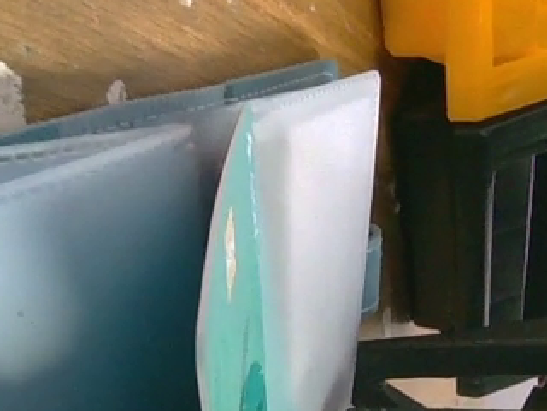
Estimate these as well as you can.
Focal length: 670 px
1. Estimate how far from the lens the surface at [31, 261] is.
The surface at [31, 261] sits about 6.8 cm away.
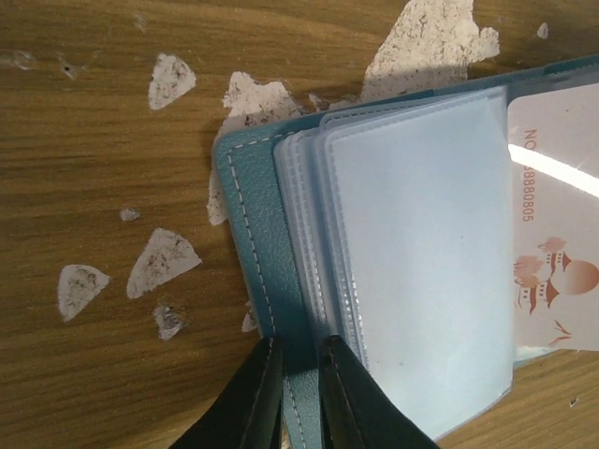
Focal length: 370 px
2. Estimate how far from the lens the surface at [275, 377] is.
The surface at [275, 377] sits about 8.1 cm away.
